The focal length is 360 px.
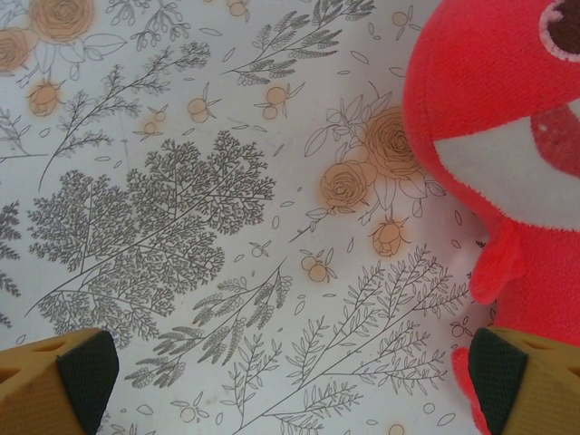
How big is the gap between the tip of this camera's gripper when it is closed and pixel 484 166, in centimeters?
10.2

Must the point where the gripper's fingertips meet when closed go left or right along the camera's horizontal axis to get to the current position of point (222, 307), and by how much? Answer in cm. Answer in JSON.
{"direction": "left", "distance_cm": 3.9}

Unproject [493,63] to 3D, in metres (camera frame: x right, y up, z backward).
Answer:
(0.071, 0.054, -0.125)

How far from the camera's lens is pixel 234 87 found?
0.700ft

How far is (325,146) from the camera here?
0.210 meters

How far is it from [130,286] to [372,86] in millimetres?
184

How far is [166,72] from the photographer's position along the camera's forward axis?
214 millimetres

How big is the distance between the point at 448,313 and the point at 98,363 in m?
0.180

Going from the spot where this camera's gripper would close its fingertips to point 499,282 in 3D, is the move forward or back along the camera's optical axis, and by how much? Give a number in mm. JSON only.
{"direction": "forward", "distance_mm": 60}

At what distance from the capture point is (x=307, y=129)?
211mm

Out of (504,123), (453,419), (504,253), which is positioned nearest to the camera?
(504,123)

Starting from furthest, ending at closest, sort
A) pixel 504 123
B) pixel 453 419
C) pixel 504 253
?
pixel 453 419, pixel 504 253, pixel 504 123

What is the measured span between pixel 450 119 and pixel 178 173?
0.148 metres

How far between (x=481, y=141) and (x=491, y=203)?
3.3 cm

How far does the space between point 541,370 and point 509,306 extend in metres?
0.118

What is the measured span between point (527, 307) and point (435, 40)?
12.4cm

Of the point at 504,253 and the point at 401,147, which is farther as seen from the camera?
the point at 401,147

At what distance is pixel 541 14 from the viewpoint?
0.393ft

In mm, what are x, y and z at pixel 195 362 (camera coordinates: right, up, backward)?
(-54, -82, -200)

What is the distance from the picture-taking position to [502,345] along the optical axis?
0.266 ft

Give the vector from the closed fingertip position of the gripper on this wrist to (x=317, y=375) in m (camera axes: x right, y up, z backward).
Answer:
(0.014, -0.055, -0.106)

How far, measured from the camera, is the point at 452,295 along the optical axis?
203 mm

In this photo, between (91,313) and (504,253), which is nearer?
(504,253)

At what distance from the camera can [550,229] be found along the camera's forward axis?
0.468ft

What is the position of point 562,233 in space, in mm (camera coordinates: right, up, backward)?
(108, -7, -141)

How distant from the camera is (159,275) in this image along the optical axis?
0.669ft
